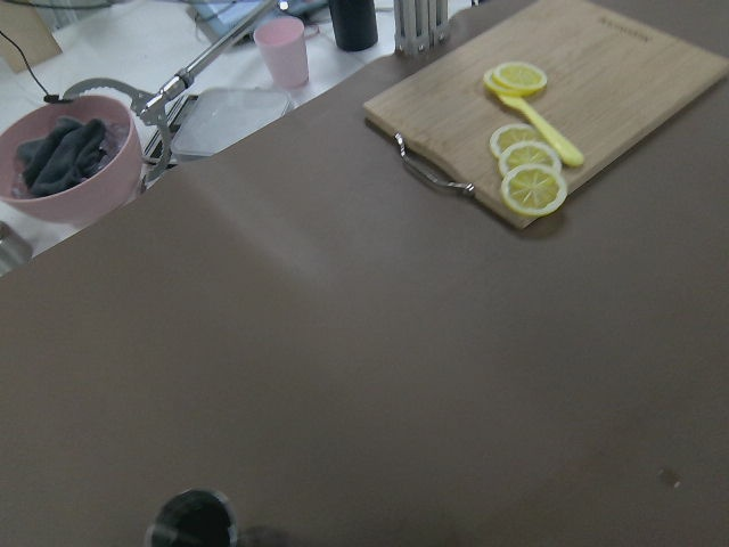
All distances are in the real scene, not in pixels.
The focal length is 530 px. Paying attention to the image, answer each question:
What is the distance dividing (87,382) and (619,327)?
0.437m

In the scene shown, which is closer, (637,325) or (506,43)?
(637,325)

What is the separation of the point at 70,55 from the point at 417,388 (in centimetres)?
82.7

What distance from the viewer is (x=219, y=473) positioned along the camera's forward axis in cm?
40.1

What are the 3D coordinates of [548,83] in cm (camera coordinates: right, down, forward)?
(17.9, -18.8, 51.6)

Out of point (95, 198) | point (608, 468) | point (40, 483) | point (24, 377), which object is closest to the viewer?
point (608, 468)

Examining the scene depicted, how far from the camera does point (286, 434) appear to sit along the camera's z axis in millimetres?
408

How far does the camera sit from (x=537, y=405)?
397mm

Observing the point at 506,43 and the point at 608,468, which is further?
the point at 506,43

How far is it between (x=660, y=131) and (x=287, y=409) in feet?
1.371

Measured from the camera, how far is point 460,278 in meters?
0.449

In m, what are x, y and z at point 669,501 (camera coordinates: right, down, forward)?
(0.207, 0.153, 0.359)

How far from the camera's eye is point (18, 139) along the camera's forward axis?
2.232 feet

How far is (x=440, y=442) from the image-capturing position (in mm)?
393

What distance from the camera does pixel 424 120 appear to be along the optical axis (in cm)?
52.9

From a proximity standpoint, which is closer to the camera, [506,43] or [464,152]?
[464,152]

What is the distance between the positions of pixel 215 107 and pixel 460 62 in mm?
322

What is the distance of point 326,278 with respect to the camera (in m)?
0.463

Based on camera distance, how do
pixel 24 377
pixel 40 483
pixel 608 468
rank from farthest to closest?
pixel 24 377
pixel 40 483
pixel 608 468

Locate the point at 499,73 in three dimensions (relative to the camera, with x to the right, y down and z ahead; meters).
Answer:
(0.132, -0.200, 0.522)

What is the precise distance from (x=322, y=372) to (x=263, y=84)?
0.477 meters

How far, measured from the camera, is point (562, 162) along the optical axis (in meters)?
0.479

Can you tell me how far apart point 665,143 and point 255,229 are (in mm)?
386
